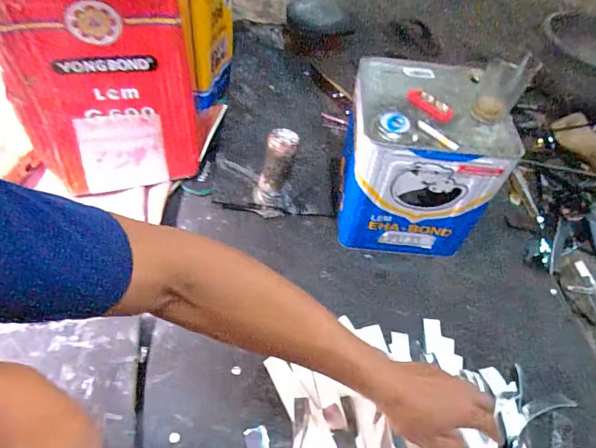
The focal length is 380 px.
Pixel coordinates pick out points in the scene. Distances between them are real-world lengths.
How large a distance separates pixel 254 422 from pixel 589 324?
0.594 m

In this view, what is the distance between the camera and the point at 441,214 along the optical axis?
627 mm

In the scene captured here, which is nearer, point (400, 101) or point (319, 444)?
point (319, 444)

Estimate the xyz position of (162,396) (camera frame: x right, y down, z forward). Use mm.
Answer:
(-194, 248, 564)

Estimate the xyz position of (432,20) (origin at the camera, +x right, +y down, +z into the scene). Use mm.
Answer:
(409, -618, 1144)

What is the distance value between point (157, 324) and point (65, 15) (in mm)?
445

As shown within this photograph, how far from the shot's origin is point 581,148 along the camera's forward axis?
35.78 inches

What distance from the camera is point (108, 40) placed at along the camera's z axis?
563 millimetres

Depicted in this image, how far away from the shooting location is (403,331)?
0.632m

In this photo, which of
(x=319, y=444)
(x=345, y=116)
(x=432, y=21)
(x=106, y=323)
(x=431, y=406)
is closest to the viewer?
(x=431, y=406)

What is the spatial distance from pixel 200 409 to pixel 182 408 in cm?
2.5

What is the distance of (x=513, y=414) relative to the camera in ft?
1.768

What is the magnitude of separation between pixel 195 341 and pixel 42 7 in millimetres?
491

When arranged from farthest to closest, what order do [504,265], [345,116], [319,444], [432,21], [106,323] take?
1. [432,21]
2. [345,116]
3. [504,265]
4. [106,323]
5. [319,444]

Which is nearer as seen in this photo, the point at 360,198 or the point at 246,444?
the point at 246,444

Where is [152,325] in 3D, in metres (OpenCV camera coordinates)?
(-0.225, 0.157, 0.609)

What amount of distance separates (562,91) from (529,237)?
1.602 ft

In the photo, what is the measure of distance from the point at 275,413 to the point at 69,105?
1.859ft

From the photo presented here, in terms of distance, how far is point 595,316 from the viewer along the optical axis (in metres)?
0.660

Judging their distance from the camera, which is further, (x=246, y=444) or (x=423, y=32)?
(x=423, y=32)

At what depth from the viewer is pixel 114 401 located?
542 mm

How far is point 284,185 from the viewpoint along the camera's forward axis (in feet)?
2.308

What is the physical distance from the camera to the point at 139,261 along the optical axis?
0.262m
